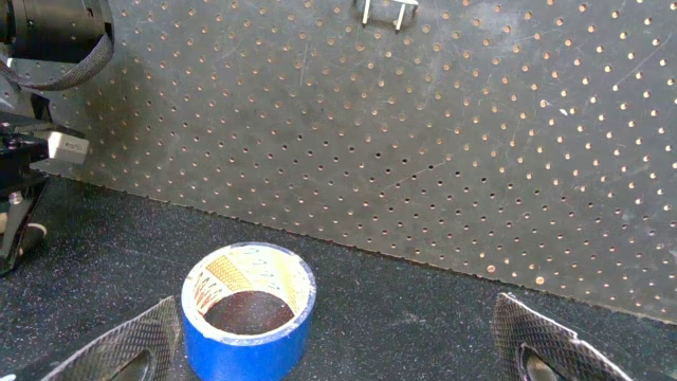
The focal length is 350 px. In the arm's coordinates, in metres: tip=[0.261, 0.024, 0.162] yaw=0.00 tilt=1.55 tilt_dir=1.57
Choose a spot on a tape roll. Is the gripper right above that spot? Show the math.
Tape roll: pixel (243, 345)
Spot straight below the gripper: below the picture
Offset right in the picture ≈ -0.035 m
Offset up in the picture ≈ 0.056 m
Picture right, in the arm's axes = (cos(yaw), sin(yaw)) = (cos(0.00), sin(0.00)) = (1.000, 0.000)
Picture up, in the arm's axes = (-sin(yaw), cos(yaw)) = (0.000, 1.000)
Move = offset right × picture right + offset up × picture up = -0.035 × (1.000, 0.000) + 0.056 × (0.000, 1.000) = (-0.035, 0.056) m
Target = tip + move = (0.261, 0.024) + (-0.035, 0.056) = (0.226, 0.080) m
Length of the move = √((-0.035)² + 0.056²) = 0.066 m
Lined up (within 0.02 m)? 0.066 ≥ 0.02, so no
